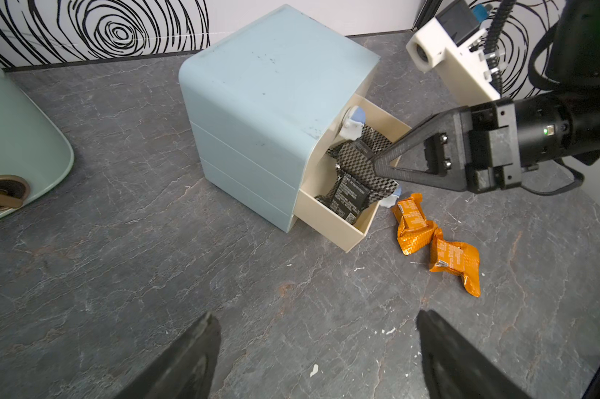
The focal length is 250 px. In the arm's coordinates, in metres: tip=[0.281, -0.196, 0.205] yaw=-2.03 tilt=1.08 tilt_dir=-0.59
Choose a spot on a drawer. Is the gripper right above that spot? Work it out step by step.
Drawer: pixel (345, 234)
Going straight down, the gripper lands at: (272, 345)
Error right in the image ≈ 0.054 m
Error up in the image ≈ 0.084 m
Image right, in the arm's axes = (cos(yaw), sin(yaw)) = (cos(-2.03), sin(-2.03)) = (-0.443, -0.896)
Image up, in the arm's axes = (-sin(yaw), cos(yaw)) = (0.896, -0.443)
Move = error right × image right + error up × image up = 0.054 × (-0.443, -0.896) + 0.084 × (0.896, -0.443) = (0.051, -0.086) m
New position = tip + move = (0.281, -0.196) + (0.051, -0.086) = (0.332, -0.282) m
Distance to move = √(0.051² + (-0.086)²) = 0.100 m
Lined up (within 0.02 m)? 0.100 ≥ 0.02, so no
